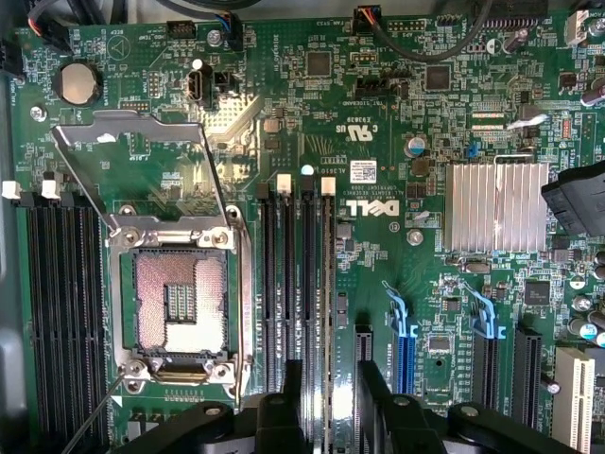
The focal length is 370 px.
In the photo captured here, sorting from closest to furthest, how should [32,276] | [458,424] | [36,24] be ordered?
[458,424], [36,24], [32,276]

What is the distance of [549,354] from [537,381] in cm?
1.6

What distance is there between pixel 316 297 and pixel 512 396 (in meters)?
0.114

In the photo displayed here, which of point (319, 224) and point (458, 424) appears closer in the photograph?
point (458, 424)

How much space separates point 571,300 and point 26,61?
0.307m

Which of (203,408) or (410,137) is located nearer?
(203,408)

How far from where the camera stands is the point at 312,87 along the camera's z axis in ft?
0.610

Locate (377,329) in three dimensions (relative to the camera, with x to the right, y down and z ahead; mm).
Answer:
(40, 51, 194)

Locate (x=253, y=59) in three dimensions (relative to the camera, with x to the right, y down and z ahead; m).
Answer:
(-0.024, -0.087, 0.187)

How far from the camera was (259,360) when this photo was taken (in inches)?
7.80

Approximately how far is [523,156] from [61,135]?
20.6 cm

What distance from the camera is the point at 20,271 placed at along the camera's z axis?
0.201m

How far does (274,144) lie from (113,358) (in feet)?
0.480

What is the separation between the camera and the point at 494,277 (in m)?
0.187

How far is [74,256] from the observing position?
19.7 cm

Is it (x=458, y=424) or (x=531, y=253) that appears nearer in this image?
(x=458, y=424)

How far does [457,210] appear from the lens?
17.6 cm

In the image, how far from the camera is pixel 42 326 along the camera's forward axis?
202 millimetres

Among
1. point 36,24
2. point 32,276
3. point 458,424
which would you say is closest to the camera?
point 458,424

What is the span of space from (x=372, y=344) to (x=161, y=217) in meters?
0.130

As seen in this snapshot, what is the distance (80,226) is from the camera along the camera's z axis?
0.642ft

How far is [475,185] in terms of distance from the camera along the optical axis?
0.175 metres

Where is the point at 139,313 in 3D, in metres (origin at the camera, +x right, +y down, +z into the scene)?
(-0.088, 0.044, 0.200)
